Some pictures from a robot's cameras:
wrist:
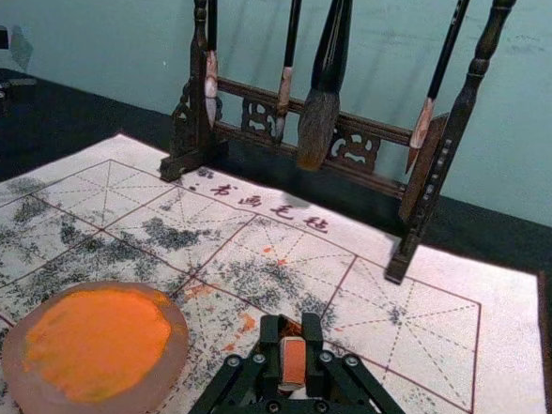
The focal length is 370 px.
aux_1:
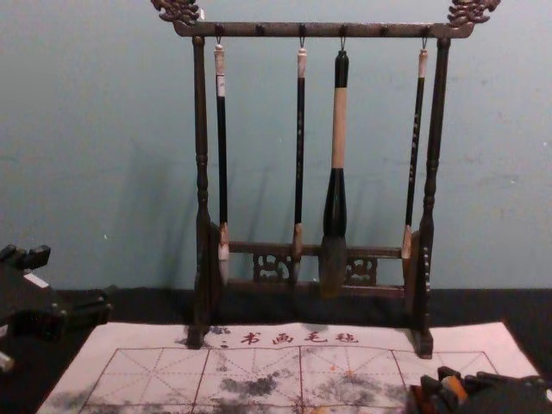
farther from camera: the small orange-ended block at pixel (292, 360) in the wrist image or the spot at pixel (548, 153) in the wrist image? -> The spot at pixel (548, 153) in the wrist image lies farther out.
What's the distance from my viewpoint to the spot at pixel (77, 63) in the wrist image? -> Estimated at 60.5 centimeters.
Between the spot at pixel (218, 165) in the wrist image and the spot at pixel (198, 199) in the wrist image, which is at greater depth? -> The spot at pixel (218, 165) in the wrist image sits farther back.
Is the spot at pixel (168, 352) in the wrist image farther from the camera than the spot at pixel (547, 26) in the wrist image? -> No.
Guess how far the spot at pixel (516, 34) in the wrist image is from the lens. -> It's 34.3 centimeters away.
